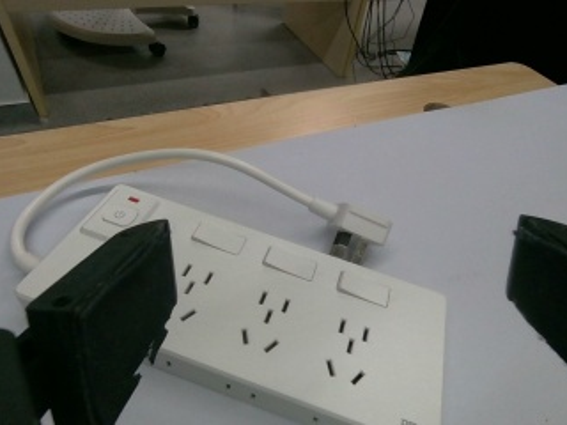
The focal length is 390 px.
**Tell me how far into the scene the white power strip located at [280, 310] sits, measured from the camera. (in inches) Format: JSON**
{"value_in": 7.9}

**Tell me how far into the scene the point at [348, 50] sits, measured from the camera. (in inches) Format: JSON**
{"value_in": 63.0}

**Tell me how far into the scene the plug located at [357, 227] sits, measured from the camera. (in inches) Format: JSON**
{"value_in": 9.4}

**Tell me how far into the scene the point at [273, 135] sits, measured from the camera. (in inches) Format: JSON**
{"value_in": 14.9}

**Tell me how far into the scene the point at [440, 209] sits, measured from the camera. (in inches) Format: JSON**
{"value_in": 11.9}

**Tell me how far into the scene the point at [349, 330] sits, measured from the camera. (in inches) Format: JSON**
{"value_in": 7.8}

